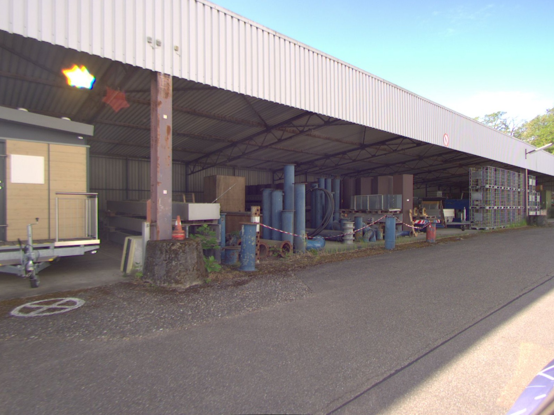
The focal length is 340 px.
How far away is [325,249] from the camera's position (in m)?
10.1

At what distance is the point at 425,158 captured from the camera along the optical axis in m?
25.9

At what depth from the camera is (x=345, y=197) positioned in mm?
17826

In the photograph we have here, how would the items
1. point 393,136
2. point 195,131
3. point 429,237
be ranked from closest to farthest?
1. point 429,237
2. point 195,131
3. point 393,136

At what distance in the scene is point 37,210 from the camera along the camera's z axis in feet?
23.1

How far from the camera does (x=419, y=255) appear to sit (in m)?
9.53

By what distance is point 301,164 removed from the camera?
2692 cm

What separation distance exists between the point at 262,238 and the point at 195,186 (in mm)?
14420

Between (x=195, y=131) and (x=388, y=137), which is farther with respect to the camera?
(x=388, y=137)

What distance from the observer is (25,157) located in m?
6.89

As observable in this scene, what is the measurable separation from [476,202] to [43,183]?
2099 cm

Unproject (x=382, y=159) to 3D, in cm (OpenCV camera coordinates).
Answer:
(841, -366, 2745)

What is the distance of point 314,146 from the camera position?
20.9 metres

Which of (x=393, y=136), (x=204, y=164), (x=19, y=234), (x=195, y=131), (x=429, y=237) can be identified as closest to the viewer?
(x=19, y=234)

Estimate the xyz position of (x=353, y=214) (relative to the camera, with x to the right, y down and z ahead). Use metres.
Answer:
(3.53, 0.31, 15.93)

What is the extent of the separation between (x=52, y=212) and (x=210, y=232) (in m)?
3.34

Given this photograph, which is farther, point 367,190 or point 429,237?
point 367,190

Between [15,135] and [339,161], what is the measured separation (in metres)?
22.4

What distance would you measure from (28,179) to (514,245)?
47.7 ft

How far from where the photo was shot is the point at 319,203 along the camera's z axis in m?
14.5

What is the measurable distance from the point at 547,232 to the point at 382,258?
14.0 m

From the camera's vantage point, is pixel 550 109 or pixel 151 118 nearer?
pixel 151 118

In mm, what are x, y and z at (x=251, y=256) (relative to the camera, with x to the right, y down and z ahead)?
(-533, 989, 7205)
